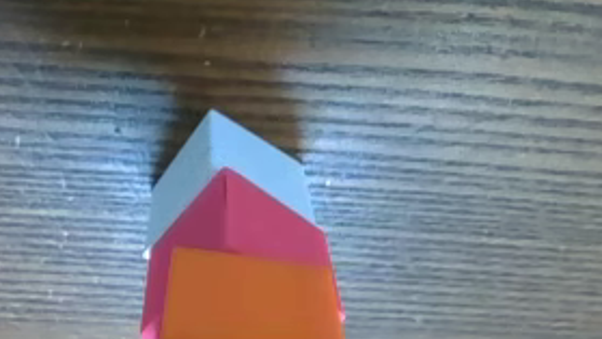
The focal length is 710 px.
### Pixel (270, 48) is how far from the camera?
6.0in, roughly.

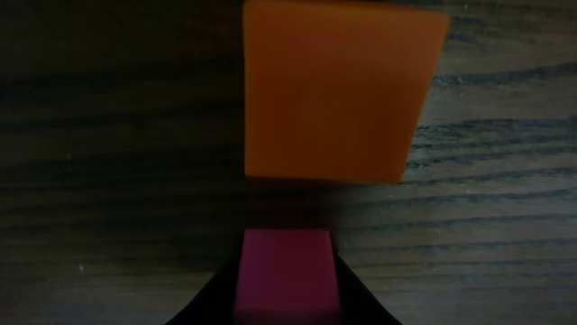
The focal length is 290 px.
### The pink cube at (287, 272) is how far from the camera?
3.0in, roughly.

